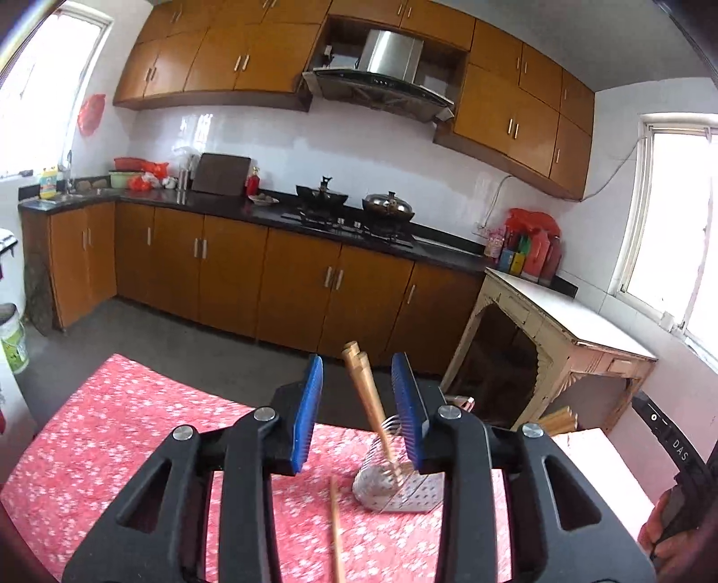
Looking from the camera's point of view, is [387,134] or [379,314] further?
[387,134]

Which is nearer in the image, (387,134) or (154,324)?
(154,324)

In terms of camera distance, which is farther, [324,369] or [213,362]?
[324,369]

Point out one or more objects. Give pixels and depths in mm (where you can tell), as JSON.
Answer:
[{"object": "worn cream side table", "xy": [561, 341], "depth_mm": 698}, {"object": "wire utensil holder", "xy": [395, 489]}, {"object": "red floral tablecloth", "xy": [112, 426]}, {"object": "blurred wooden chopstick", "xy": [335, 529]}]

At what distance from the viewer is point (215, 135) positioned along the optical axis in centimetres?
158.3

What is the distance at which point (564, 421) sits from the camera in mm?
218

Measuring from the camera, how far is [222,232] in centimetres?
128.3

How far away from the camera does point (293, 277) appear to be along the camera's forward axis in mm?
1379

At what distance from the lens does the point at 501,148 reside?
131.9 cm

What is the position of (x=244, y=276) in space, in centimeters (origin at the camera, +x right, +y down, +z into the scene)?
(-59.8, -8.0, 137.2)

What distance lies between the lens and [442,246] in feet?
5.88

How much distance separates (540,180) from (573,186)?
0.27 m

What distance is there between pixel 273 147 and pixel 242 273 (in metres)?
0.93

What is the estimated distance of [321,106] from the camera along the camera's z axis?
1.55 m

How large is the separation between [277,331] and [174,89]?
174.3cm

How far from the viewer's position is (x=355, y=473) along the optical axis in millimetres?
338

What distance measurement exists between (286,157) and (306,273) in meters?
0.89

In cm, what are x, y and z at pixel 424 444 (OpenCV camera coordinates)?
(1.9, 4.4, 6.9)
